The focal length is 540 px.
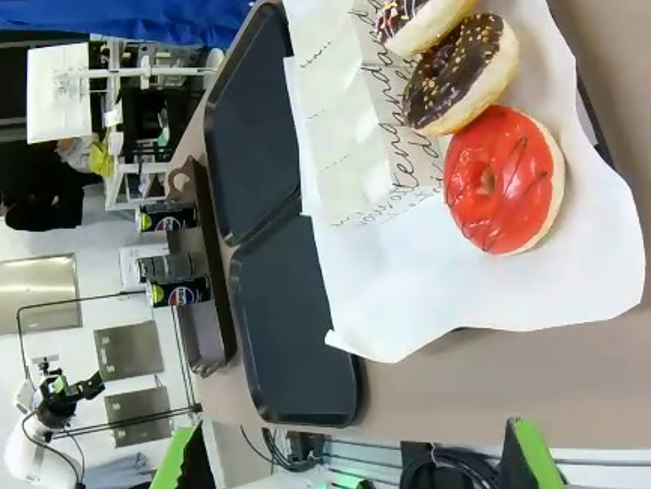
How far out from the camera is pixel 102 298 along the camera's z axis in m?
4.18

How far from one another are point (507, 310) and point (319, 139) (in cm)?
23.6

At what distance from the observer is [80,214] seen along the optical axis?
4.03m

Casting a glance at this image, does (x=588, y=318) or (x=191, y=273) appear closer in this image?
(x=588, y=318)

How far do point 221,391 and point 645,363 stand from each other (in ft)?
2.81

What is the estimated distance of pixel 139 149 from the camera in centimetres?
333.7

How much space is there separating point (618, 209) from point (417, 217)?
0.678 feet

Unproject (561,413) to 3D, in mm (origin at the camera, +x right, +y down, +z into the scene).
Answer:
(162, 114, 337)

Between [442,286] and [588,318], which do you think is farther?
[442,286]

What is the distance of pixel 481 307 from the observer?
35.9 cm

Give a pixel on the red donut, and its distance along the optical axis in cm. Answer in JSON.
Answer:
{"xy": [502, 179], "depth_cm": 31.8}

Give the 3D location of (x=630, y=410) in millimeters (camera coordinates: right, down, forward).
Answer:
(188, 99, 287)

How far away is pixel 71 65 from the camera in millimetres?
3058

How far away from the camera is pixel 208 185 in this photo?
3.224 feet

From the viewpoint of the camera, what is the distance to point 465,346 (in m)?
0.42

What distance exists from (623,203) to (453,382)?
0.23 meters

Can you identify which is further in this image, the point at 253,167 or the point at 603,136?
the point at 253,167

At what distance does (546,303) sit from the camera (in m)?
0.30
